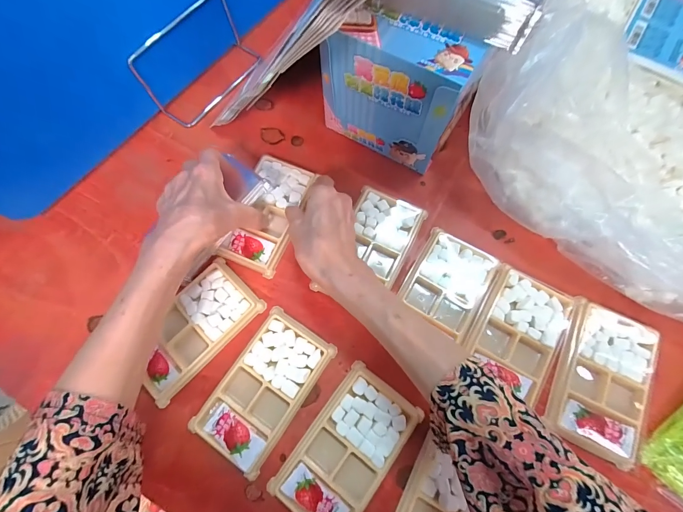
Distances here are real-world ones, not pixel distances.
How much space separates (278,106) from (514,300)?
1.221 feet

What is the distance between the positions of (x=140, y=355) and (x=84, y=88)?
34.8 centimetres

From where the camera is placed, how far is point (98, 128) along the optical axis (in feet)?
1.29

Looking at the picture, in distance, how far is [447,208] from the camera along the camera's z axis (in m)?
0.37

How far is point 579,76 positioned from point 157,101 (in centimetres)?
48.6

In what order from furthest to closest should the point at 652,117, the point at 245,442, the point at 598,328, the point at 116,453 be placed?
the point at 652,117 > the point at 598,328 > the point at 245,442 > the point at 116,453

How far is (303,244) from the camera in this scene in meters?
0.28

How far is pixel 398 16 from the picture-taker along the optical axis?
0.914ft

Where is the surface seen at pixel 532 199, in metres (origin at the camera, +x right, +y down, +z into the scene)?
(0.216, -0.065, 0.358)

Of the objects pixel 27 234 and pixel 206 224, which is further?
pixel 27 234

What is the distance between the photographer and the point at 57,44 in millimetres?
343

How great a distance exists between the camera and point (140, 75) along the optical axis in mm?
370

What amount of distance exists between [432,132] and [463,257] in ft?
0.44

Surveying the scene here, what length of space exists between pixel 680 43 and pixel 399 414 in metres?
0.48

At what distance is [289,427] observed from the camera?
30.4 cm

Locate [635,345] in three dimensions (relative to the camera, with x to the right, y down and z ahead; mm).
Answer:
(287, 88, 310)

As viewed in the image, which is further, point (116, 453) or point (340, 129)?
point (340, 129)

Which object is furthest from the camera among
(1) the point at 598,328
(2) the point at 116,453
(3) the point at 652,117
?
(3) the point at 652,117

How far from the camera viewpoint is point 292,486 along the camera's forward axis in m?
0.28

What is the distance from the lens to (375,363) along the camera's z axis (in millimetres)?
321

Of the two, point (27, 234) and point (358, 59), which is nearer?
point (358, 59)

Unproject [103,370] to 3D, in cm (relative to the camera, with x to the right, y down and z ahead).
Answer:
(-16.2, 7.8, 21.2)

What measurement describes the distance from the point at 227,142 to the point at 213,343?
0.25 m
